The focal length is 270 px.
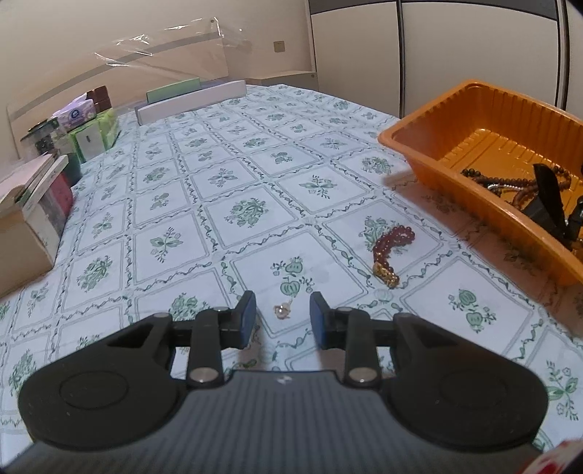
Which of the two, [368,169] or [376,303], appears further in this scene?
[368,169]

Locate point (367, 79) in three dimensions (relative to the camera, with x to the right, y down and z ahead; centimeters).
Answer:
(52.4, -95.5, 146.7)

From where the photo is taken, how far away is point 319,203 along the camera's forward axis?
0.272m

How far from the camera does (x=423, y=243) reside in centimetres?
20.8

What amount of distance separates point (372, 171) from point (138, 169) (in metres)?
0.384

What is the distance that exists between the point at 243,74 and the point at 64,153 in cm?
160.3

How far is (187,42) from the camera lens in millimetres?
1383

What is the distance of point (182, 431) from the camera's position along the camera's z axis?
0.131ft

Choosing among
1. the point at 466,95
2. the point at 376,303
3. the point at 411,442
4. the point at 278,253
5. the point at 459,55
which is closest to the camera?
the point at 411,442

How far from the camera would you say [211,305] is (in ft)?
0.601

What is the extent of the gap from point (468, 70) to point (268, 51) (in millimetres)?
1422

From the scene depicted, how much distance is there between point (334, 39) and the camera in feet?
5.032

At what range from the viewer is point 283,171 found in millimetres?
336

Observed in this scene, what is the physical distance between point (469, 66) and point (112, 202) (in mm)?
1381

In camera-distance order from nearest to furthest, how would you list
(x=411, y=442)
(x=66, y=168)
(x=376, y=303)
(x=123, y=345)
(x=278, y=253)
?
(x=411, y=442) → (x=123, y=345) → (x=376, y=303) → (x=278, y=253) → (x=66, y=168)

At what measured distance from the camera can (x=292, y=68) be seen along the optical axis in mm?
1861

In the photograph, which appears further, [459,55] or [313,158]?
[459,55]

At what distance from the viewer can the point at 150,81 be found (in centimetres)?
139.4

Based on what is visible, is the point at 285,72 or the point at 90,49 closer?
the point at 90,49

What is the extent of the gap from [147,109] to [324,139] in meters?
0.578

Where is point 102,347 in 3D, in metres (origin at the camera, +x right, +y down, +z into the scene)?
(-0.054, 0.034, 0.062)

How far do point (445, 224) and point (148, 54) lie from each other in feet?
6.102

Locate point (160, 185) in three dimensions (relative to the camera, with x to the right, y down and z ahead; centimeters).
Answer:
(-17.9, -6.6, 36.2)
